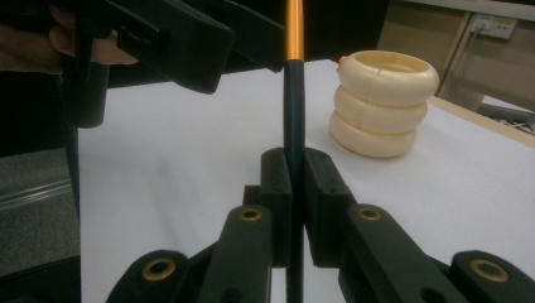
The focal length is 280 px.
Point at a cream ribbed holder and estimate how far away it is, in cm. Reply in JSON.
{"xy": [389, 80], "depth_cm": 26.1}
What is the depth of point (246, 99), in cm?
42.0
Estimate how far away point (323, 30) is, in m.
0.94
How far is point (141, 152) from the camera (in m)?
0.30
